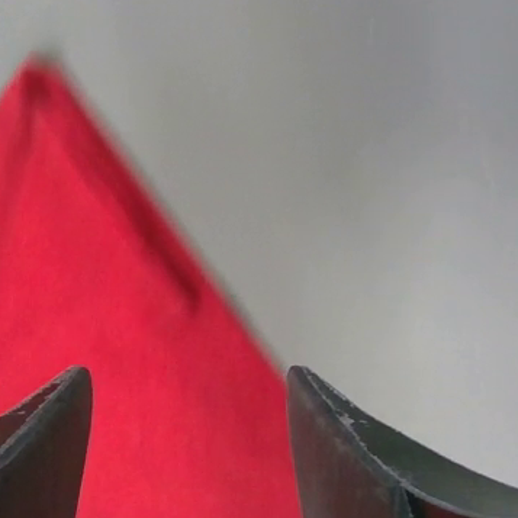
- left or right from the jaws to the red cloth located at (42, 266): Left.
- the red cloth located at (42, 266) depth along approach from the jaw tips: 12.2 cm.
